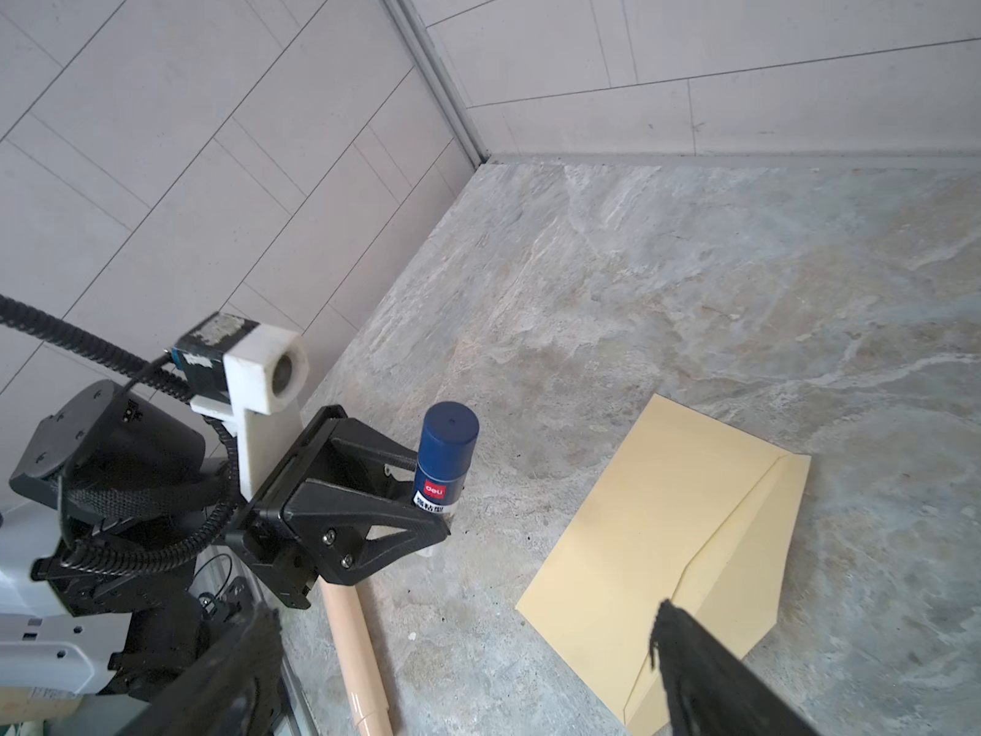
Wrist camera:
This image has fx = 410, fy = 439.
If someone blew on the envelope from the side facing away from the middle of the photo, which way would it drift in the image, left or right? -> Left.
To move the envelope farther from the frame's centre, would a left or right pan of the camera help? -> Left.
